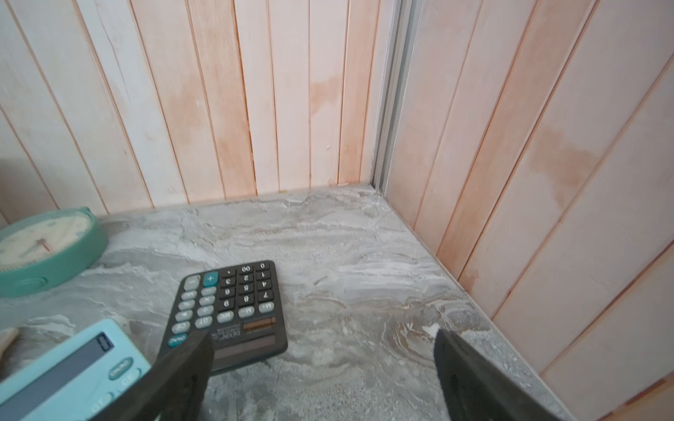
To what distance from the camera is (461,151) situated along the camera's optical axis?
37.3 centimetres

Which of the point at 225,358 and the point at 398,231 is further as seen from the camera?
the point at 398,231

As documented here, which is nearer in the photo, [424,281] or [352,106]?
[424,281]

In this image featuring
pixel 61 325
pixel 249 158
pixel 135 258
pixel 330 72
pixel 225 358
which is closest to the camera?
pixel 225 358

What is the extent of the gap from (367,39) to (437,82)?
14.1 cm

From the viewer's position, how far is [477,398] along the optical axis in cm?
7.5

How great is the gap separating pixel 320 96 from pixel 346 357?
397 millimetres

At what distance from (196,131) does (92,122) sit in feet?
0.51

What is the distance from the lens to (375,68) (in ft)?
1.49

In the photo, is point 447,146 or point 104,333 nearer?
point 104,333

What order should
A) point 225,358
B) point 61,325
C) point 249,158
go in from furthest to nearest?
point 249,158 > point 61,325 > point 225,358

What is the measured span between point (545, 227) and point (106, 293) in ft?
1.74

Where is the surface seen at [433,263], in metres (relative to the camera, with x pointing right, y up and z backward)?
(0.147, -0.076, -0.383)

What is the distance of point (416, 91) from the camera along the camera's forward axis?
44.3cm

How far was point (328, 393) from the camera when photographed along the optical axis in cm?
23.6

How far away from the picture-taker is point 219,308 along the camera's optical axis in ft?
0.89

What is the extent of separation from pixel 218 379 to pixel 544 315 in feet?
1.18

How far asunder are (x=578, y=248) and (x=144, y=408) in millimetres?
349

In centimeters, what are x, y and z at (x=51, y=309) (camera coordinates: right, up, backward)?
(-34.1, -11.0, -27.4)

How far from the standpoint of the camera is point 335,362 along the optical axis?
25.9cm

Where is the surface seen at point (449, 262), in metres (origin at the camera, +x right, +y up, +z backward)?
(0.187, -0.080, -0.419)

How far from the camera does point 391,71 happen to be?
461 millimetres

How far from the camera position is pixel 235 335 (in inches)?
9.60
